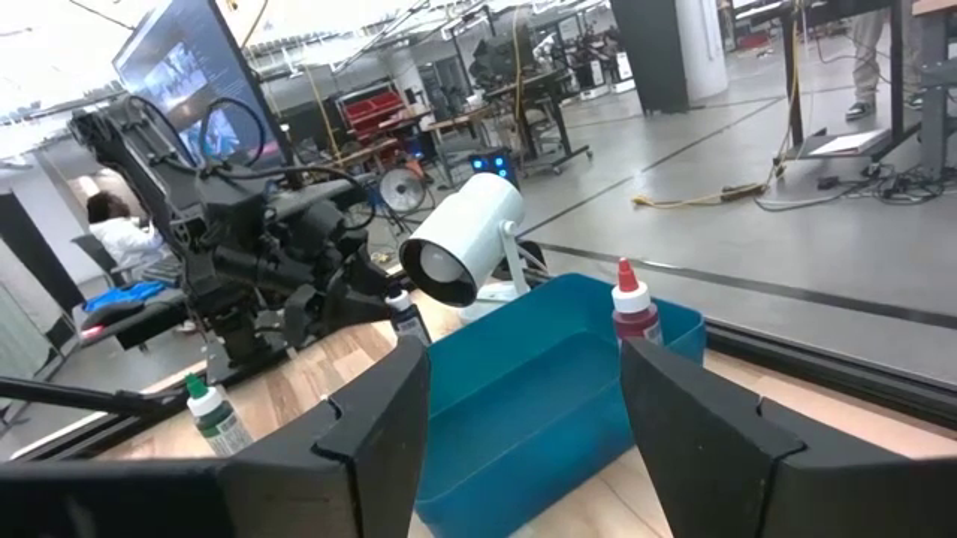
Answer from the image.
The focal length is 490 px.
- Along the approach direction, how far must the gripper still advance to reach the red cap in mm? A rough figure will do.
- 255mm
- Q: lateral offset of the red cap from the end effector's fingertips. [mm] A rough figure will do.
- right: 101mm
- The red-capped bottle — how far ahead of the fingertips along the approach axis in mm? A rough figure will do.
- 244mm
- For alignment with the red-capped bottle, is a rightward move of the end effector required? Yes or no?
- yes
